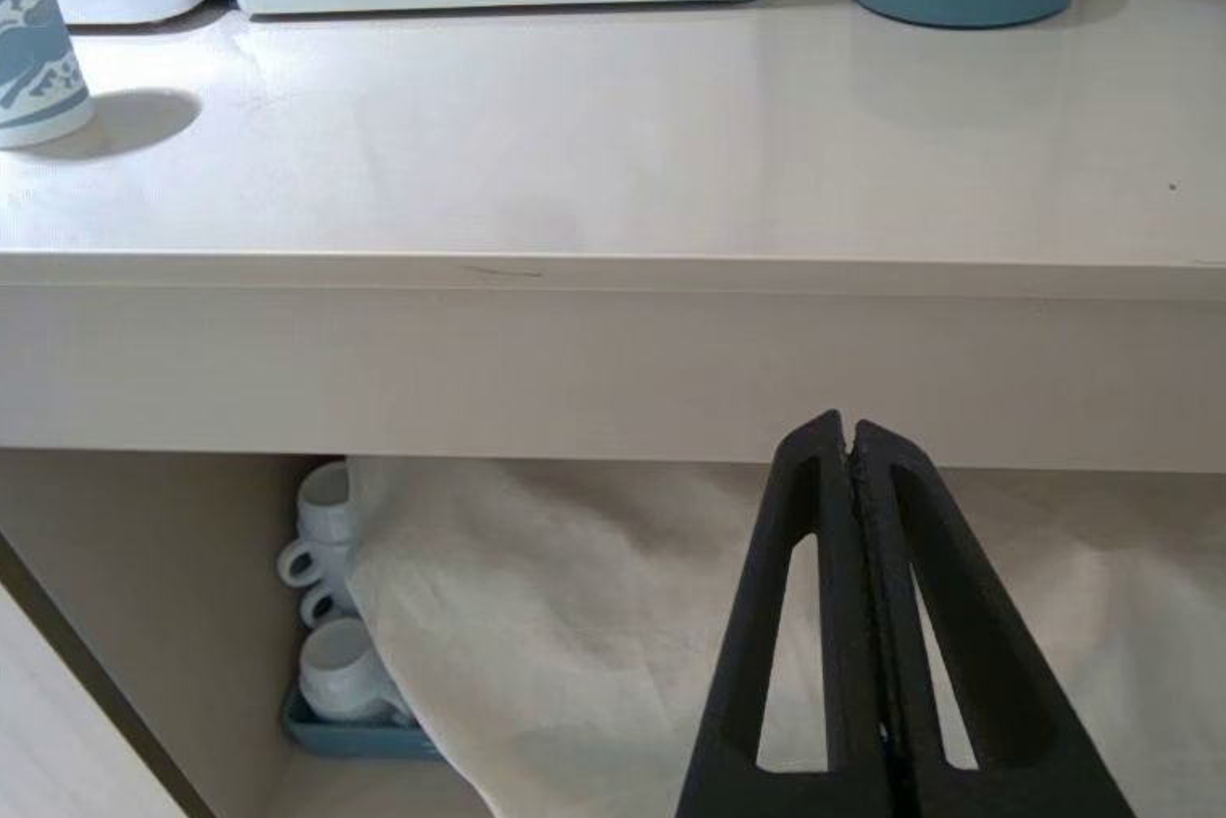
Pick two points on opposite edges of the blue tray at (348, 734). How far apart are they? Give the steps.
Physical size: about 11.0 cm
Endpoints: (281, 711), (422, 759)
Size in the image = sqrt((422 - 281)^2 + (759 - 711)^2) = 149 px
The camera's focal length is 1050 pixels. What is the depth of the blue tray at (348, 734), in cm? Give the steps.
Distance from the camera = focal length * physical size / size in the image = 1050 * 11.0 / 149 = 77.5 cm
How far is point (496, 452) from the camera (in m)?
0.46
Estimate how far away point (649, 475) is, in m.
0.71
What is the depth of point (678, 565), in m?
0.69
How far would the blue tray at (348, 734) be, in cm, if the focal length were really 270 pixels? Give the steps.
Distance from the camera = focal length * physical size / size in the image = 270 * 11.0 / 149 = 19.9 cm
